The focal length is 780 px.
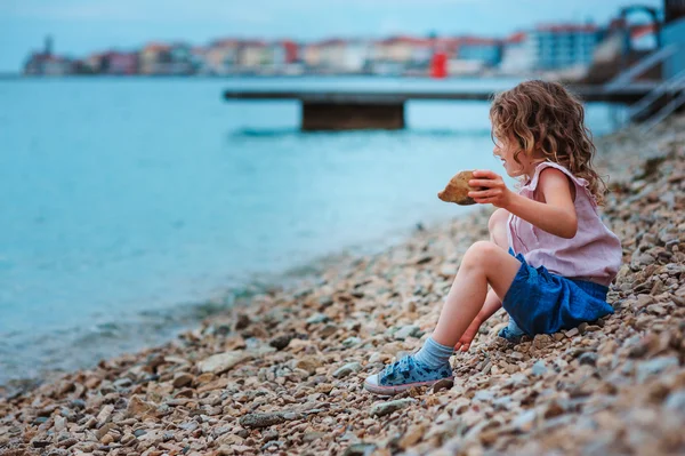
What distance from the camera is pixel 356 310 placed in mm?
5102

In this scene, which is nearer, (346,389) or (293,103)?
(346,389)

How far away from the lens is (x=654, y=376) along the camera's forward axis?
178 cm

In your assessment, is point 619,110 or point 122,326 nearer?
point 122,326

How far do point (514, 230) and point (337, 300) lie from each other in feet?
8.52

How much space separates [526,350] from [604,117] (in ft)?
85.4

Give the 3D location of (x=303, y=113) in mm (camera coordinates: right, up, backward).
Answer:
(-1308, 3792, -25922)

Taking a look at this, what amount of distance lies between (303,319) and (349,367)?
1.61 m

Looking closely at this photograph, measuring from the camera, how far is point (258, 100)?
2452 cm

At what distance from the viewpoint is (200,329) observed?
222 inches

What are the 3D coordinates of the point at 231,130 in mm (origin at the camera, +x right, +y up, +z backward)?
(-4680, 4080, -32812)

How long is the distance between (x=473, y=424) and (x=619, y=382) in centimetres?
42

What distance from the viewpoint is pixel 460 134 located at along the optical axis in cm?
2608

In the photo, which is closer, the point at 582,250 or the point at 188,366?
the point at 582,250

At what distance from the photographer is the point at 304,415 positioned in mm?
2996

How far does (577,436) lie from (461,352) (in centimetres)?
160

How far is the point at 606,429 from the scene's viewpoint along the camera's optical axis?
1557 mm

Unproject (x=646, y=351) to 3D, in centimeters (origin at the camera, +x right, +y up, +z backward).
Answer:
(76, -31, -196)

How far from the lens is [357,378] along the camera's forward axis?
337 cm

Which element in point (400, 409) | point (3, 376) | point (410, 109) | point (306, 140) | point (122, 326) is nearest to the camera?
point (400, 409)

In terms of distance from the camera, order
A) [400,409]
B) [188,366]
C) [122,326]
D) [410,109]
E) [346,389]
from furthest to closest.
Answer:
[410,109] > [122,326] > [188,366] > [346,389] > [400,409]

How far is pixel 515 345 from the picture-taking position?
9.75 ft

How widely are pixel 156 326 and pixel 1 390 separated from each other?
1552 mm
